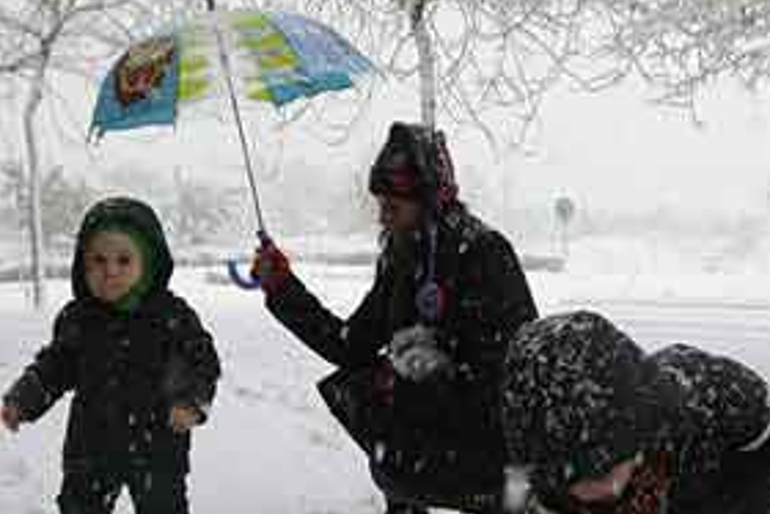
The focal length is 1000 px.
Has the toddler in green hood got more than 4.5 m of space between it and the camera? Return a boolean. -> False
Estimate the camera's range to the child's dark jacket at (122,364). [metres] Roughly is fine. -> The child's dark jacket at (122,364) has a depth from the camera of 2.2 m.
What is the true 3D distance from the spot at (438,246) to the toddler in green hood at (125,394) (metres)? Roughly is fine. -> The spot at (438,246) and the toddler in green hood at (125,394) are 0.8 m apart.
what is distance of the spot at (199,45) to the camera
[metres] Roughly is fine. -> From the lens, the spot at (199,45) is about 1.9 m away.
